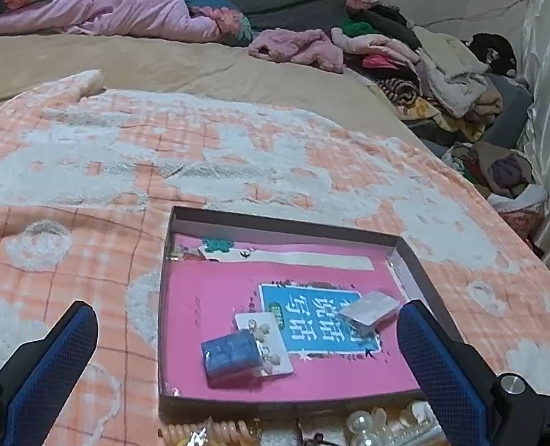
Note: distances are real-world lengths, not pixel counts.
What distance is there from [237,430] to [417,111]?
1766 mm

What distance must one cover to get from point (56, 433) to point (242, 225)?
0.970ft

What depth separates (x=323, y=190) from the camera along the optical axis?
1.980 ft

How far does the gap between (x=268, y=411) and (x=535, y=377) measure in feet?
1.254

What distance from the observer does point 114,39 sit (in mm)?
1171

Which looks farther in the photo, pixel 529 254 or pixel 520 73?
pixel 520 73

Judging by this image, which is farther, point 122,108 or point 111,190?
point 122,108

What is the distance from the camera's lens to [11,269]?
0.976 ft

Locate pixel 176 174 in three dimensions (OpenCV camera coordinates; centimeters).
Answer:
(-14.1, -6.9, 51.2)

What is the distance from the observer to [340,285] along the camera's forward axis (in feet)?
1.380

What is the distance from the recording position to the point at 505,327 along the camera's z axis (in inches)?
17.10

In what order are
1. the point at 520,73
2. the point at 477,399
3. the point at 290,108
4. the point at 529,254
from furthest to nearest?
the point at 520,73 → the point at 290,108 → the point at 529,254 → the point at 477,399

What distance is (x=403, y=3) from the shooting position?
1969 mm

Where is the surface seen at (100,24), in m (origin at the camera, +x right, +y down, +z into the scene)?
(-0.669, -0.775, 1.170)

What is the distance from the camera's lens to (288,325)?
348 mm

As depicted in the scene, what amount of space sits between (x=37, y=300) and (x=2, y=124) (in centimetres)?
40.0

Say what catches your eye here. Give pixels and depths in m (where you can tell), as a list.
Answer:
- orange checked blanket [36,255]: 0.321 m
- coil tie [213,429]
- shallow dark box [169,297]
- small blue case [231,357]: 0.270 m
- earring card [267,345]

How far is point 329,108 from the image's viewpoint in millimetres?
1026
